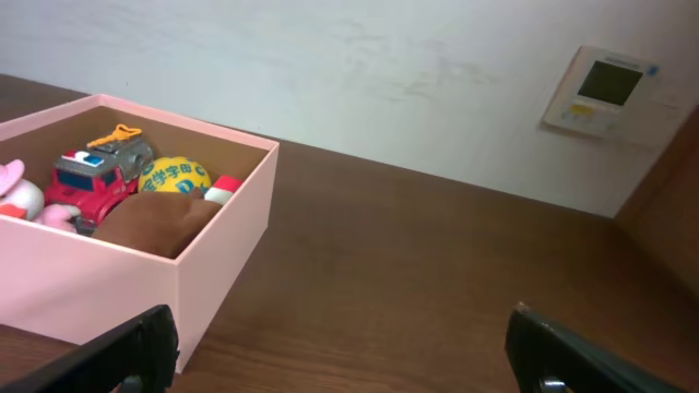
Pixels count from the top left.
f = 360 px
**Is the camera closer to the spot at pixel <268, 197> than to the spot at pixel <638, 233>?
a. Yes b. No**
a.

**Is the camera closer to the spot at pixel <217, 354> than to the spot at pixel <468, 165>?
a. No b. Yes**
b.

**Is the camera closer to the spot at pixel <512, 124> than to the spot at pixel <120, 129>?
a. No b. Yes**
a.

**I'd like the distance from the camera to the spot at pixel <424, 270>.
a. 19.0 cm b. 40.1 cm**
b.

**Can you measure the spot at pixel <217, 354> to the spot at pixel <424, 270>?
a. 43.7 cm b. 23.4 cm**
b.

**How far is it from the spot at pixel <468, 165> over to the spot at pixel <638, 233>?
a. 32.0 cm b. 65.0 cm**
a.

